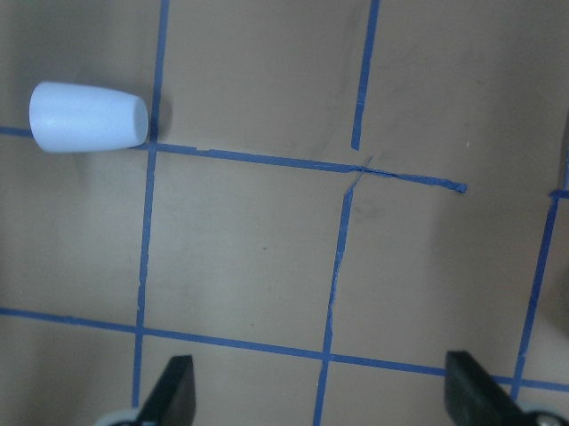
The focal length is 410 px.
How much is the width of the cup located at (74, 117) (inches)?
Just about 2.8 inches.
